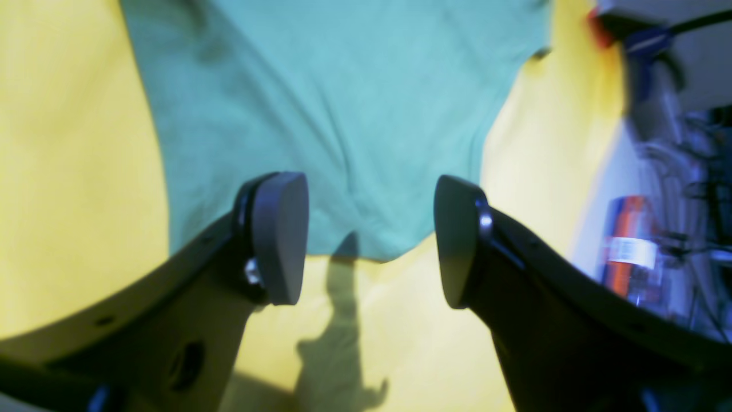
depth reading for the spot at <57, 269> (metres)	0.12
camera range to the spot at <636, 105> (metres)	0.51
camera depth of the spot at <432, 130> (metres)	0.24
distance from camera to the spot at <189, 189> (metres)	0.14
